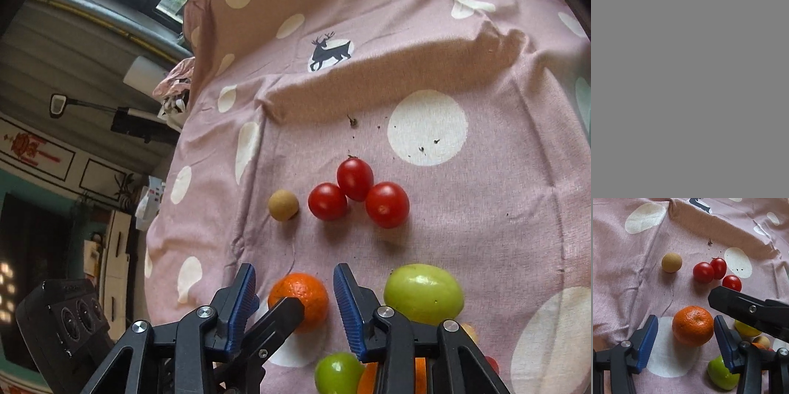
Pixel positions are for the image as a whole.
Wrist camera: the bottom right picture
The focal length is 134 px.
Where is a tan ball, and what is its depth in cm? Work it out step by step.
Pixel: (671, 262)
Edge pixels: (661, 262), (682, 264)
Size in the image = sqrt((682 - 661)^2 + (264 - 262)^2) = 21 px
Real size ≈ 2.6 cm
Distance from the camera = focal length * real size / size in the image = 134 * 2.6 / 21 = 16.6 cm
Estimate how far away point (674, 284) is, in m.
0.170
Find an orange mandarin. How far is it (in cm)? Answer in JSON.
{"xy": [692, 325], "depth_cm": 11.7}
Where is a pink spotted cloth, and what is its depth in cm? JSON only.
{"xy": [595, 263], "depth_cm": 14.1}
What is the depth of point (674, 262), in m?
0.163
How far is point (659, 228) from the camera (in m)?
0.171
